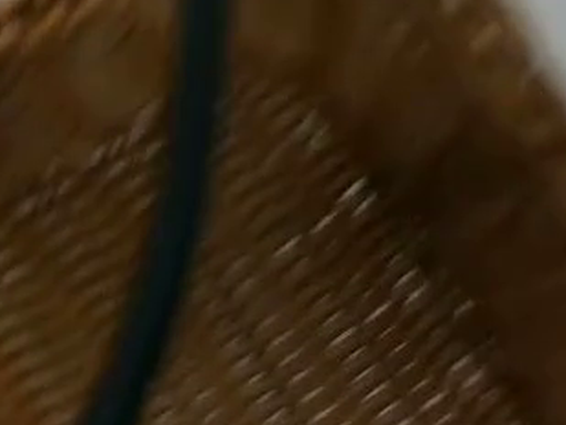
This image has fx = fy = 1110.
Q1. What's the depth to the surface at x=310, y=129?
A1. 35.1cm.

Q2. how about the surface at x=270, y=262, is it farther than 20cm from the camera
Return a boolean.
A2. True

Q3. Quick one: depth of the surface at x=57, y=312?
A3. 34.1cm.

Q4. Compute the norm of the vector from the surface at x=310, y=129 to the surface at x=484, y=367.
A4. 9.1cm.

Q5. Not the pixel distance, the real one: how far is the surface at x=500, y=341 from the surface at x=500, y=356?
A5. 0.5cm.

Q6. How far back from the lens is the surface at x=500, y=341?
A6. 35.0cm.

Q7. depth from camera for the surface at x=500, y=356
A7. 34.9cm.

